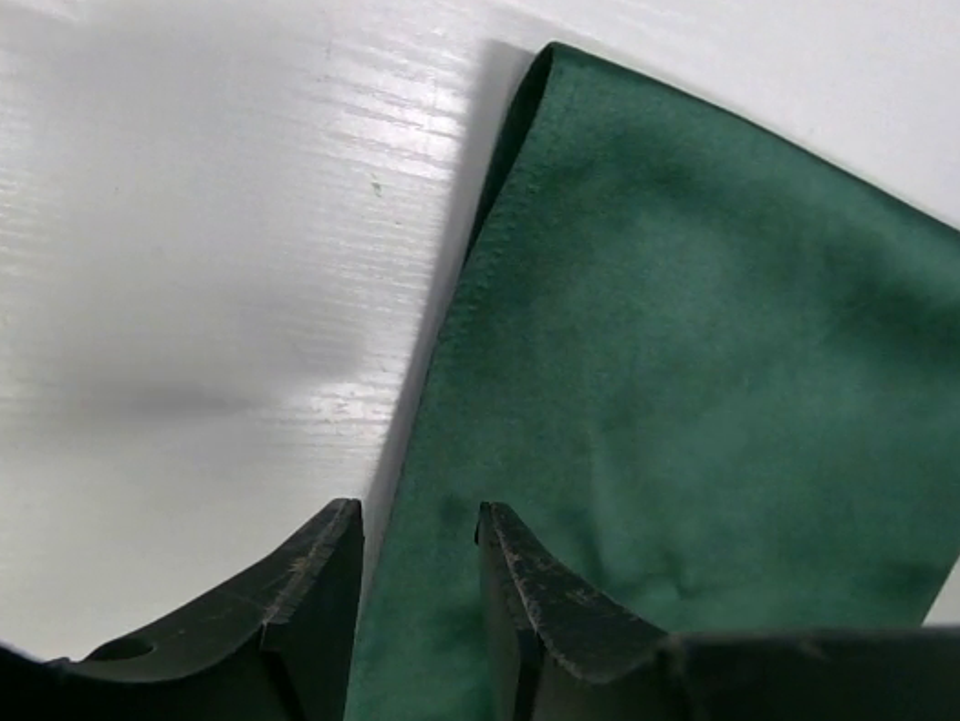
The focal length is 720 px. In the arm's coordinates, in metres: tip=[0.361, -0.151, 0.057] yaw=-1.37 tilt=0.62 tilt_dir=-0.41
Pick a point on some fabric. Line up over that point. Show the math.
Fabric: at (736, 376)
Going straight down, the gripper lands at: (360, 440)
Offset right in the picture ≈ 0.119 m
Offset up in the picture ≈ 0.003 m
Picture right, in the arm's axes = (cos(yaw), sin(yaw)) = (cos(-1.37), sin(-1.37)) = (0.199, -0.980)
Picture up, in the arm's axes = (-sin(yaw), cos(yaw)) = (0.980, 0.199)
Move = offset right × picture right + offset up × picture up = 0.119 × (0.199, -0.980) + 0.003 × (0.980, 0.199) = (0.027, -0.116) m
New position = tip + move = (0.361, -0.151) + (0.027, -0.116) = (0.388, -0.267) m
Length of the move = √(0.027² + (-0.116)²) = 0.119 m
Lined up to begin with (within 0.02 m)? 0.119 ≥ 0.02, so no
